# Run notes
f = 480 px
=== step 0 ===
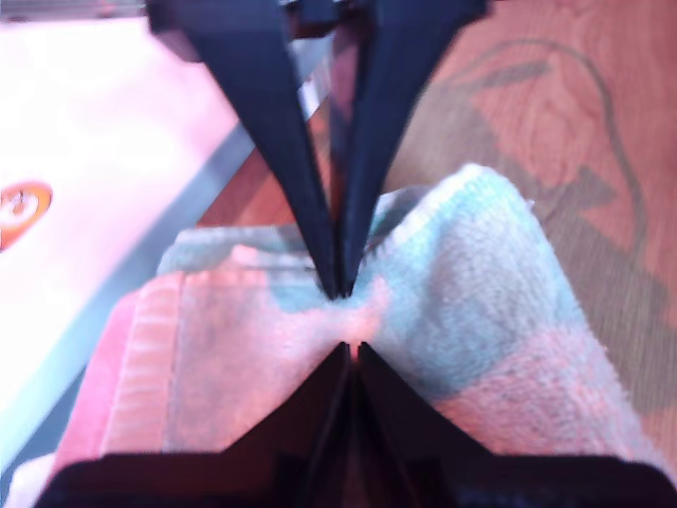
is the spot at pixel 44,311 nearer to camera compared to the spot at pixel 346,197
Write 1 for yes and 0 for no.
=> 0
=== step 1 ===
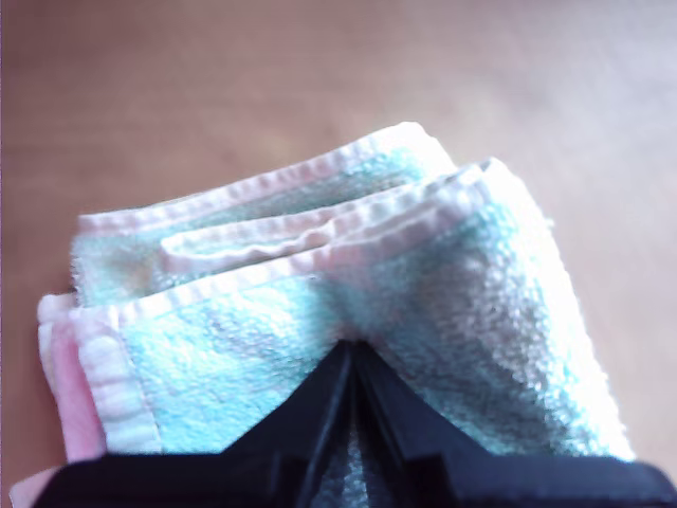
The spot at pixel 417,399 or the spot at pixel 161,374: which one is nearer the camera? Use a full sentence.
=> Of the spot at pixel 417,399 and the spot at pixel 161,374, the shallower in depth is the spot at pixel 417,399.
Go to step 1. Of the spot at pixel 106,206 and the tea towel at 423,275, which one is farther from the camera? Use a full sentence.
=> Comparing the spot at pixel 106,206 and the tea towel at 423,275, the more distant object is the spot at pixel 106,206.
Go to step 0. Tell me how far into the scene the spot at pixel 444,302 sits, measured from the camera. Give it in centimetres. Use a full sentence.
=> The distance from the camera to the spot at pixel 444,302 is 12.3 cm.
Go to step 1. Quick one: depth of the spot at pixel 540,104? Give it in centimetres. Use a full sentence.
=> Looking through the camera, the spot at pixel 540,104 is about 14.3 cm away.
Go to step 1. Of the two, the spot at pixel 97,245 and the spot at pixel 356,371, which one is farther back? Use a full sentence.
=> Comparing the spot at pixel 97,245 with the spot at pixel 356,371, the object at greater depth is the spot at pixel 97,245.
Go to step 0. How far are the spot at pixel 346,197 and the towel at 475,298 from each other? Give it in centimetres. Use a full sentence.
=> Between the spot at pixel 346,197 and the towel at 475,298, the distance is 4.2 cm.
